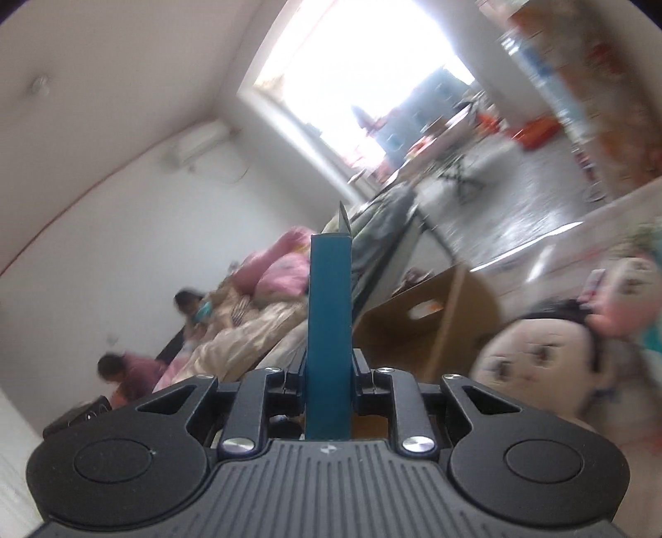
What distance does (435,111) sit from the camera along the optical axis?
10.145ft

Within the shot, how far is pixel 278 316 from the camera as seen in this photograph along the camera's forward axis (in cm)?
103.2

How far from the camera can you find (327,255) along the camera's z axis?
0.427ft

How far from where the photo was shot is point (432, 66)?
2.67 meters

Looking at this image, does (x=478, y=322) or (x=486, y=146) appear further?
(x=486, y=146)

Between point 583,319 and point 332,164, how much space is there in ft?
10.85

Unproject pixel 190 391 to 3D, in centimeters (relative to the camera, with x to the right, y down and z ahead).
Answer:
(-3.9, 3.0, 7.6)

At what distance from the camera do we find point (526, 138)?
5.514 feet

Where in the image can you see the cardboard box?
(430, 327)

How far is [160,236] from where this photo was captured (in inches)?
100.96

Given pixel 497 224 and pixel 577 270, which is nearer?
pixel 577 270

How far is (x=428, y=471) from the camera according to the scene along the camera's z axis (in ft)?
0.16

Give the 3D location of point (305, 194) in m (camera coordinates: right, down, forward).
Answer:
(-0.299, -0.977, 3.339)

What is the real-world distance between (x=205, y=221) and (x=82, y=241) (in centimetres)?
128.2

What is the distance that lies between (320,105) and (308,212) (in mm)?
1422

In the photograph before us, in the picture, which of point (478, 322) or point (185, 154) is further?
point (185, 154)

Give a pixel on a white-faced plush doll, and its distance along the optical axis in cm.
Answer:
(538, 360), 22.5 cm

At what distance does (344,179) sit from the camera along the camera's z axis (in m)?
3.25

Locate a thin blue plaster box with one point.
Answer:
(329,331)

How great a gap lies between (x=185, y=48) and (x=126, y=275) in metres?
2.09
